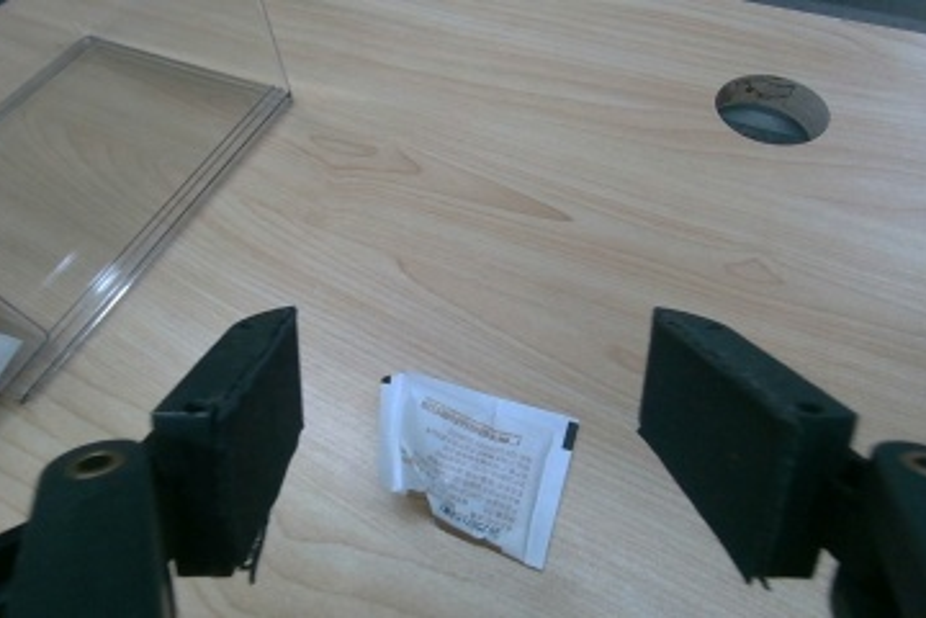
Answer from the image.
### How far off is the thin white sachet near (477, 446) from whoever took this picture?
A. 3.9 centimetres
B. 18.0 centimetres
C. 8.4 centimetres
B

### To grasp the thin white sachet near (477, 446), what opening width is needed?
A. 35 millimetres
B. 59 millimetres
B

